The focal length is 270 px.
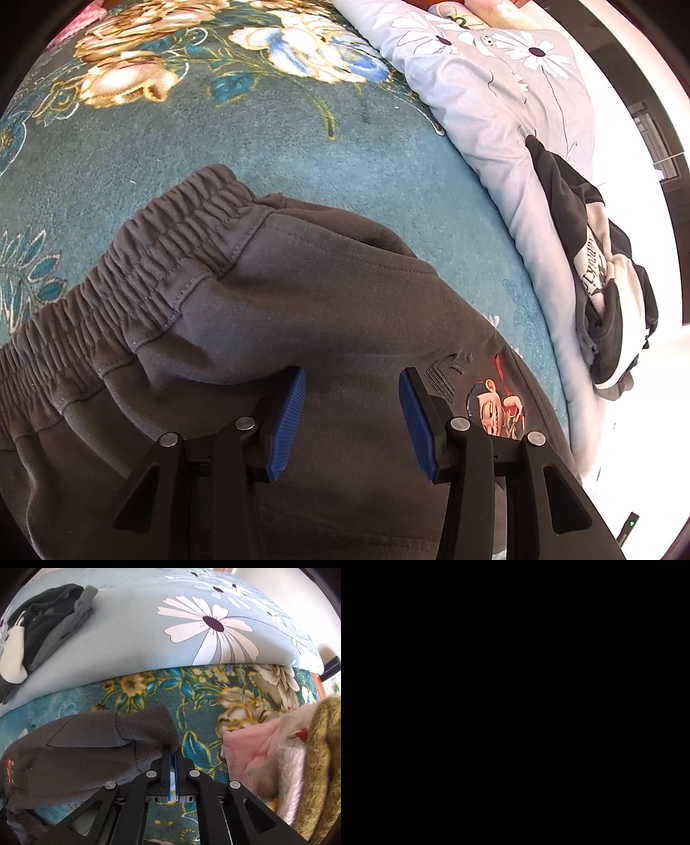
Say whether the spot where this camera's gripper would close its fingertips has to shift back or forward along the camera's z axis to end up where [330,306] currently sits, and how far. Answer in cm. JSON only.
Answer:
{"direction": "back", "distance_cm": 2.6}

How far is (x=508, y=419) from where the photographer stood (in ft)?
0.617

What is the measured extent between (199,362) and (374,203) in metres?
0.149

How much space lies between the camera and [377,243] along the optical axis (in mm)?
123

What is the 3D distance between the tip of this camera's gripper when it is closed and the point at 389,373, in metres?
0.022

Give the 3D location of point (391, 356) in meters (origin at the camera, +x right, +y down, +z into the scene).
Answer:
(0.020, 0.027, 0.128)

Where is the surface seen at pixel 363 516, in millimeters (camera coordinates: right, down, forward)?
(8, 121, 114)

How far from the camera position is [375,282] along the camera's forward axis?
4.55 inches

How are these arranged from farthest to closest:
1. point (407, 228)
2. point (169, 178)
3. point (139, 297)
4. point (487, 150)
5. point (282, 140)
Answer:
point (487, 150) → point (407, 228) → point (282, 140) → point (169, 178) → point (139, 297)

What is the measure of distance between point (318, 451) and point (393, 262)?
0.327 feet

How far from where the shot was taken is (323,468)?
4.57 inches

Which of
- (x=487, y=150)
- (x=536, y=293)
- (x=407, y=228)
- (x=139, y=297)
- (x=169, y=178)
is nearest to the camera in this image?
(x=139, y=297)

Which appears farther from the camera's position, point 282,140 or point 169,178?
point 282,140

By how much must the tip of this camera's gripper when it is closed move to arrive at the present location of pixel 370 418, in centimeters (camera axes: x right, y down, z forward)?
(1.1, 2.7, 0.0)

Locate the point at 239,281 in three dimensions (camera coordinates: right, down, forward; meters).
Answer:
(-0.041, -0.008, 0.093)

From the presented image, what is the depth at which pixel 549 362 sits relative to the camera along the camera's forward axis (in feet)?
0.913

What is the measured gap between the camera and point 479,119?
212mm

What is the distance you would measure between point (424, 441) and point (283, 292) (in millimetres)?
72

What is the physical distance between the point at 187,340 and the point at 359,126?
0.671 feet

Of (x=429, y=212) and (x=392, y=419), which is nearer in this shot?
(x=392, y=419)

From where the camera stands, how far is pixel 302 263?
0.100 metres

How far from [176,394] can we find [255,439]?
0.047 meters

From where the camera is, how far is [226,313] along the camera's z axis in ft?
0.277

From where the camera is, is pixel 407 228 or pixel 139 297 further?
pixel 407 228

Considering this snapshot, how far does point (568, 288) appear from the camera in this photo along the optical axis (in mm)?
248

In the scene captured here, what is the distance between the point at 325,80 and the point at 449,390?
0.935 ft

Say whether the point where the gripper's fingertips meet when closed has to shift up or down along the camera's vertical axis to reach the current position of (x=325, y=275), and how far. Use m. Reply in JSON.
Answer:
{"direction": "up", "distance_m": 0.045}
